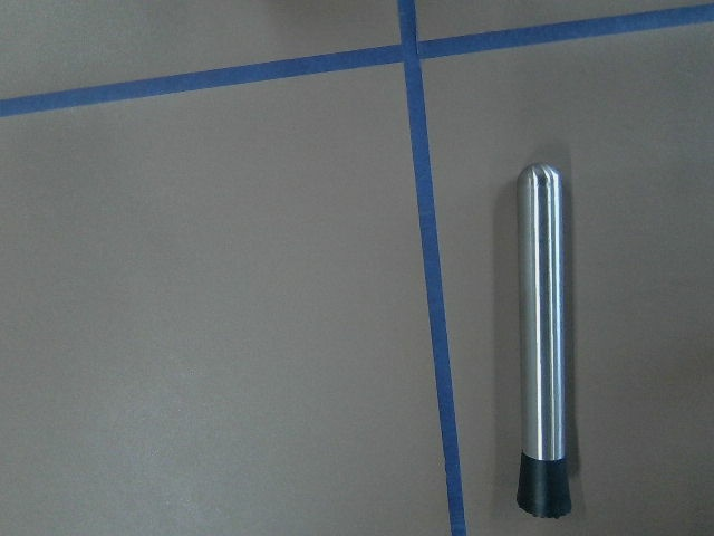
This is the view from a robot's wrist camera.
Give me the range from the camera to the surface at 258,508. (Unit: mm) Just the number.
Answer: 345
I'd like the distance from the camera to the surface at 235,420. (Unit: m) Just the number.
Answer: 0.337
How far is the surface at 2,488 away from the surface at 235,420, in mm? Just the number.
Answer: 172
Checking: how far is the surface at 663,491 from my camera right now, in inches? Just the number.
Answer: 13.1
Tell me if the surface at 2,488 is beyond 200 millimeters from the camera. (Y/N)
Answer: Y
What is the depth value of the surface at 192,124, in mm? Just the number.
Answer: 309
